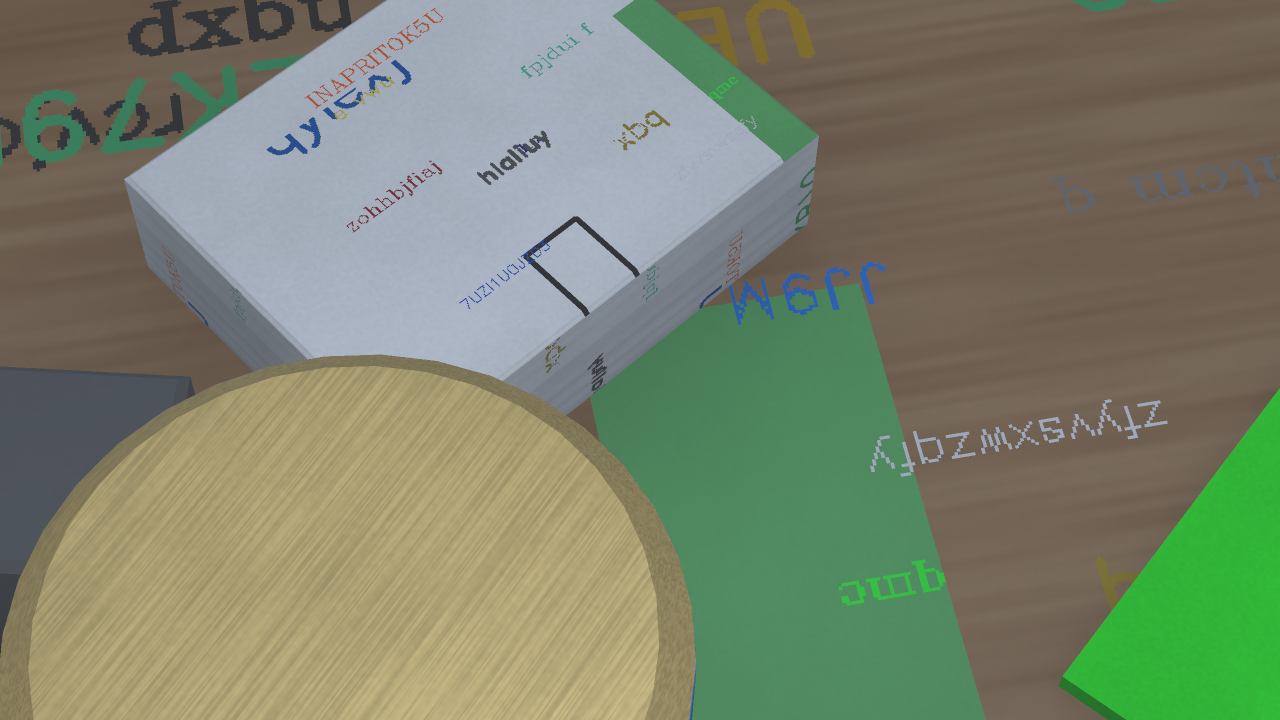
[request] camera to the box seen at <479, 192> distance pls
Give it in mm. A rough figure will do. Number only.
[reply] 388
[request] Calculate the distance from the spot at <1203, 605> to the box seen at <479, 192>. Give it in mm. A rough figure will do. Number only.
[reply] 131
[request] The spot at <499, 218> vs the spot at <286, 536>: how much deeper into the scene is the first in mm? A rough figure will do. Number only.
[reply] 124
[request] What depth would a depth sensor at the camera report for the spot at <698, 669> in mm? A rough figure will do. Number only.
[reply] 374
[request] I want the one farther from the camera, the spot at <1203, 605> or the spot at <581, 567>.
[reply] spot at <1203, 605>
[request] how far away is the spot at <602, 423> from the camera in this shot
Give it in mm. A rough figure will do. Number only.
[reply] 397
